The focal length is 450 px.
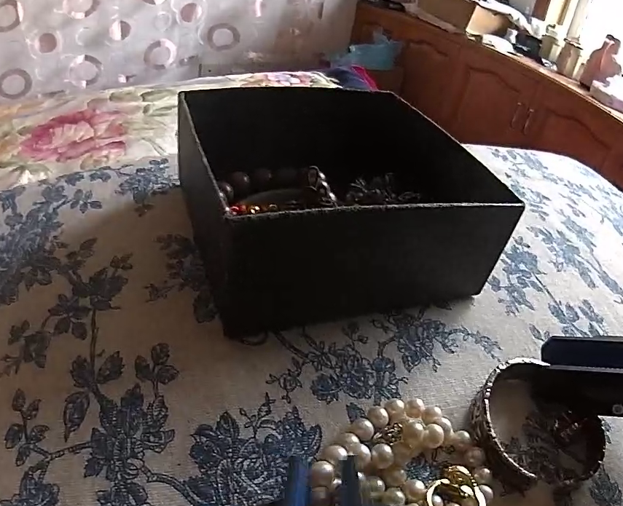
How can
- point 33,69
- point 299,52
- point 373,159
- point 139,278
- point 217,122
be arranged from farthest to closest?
1. point 299,52
2. point 33,69
3. point 373,159
4. point 217,122
5. point 139,278

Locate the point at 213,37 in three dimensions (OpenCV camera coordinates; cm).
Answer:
(-43.9, -101.6, 187.1)

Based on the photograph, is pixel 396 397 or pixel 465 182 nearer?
pixel 396 397

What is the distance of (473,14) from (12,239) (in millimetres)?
1775

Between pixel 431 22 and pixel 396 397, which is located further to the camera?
pixel 431 22

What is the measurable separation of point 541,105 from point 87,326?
1.533 metres

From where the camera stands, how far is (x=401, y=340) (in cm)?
18.2

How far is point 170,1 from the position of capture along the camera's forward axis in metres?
1.677

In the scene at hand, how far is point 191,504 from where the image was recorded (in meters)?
0.117

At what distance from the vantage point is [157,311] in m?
0.176

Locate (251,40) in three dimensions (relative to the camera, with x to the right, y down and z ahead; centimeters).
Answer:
(-27.6, -101.7, 193.6)

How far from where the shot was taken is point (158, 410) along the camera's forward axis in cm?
14.1

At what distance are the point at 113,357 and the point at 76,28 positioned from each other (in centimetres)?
195.2

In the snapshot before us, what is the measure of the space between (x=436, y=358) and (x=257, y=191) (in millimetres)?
135

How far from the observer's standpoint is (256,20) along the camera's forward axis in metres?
1.887

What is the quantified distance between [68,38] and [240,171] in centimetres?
186.5

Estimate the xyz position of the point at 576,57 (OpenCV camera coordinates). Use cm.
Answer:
(97.7, -81.5, 139.3)

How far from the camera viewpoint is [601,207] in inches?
13.78

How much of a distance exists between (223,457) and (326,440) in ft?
0.116

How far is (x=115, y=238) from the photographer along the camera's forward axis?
20.9cm

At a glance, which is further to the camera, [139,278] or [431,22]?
[431,22]

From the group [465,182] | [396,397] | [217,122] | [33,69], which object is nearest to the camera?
[396,397]

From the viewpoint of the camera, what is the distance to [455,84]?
1640 mm
